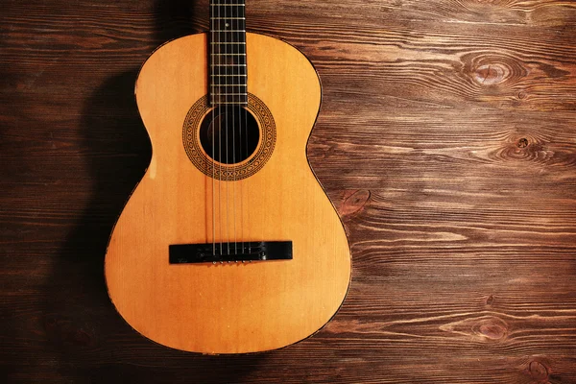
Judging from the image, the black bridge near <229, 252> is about 18.3 cm long.
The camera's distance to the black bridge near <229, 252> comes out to 91.7 cm.
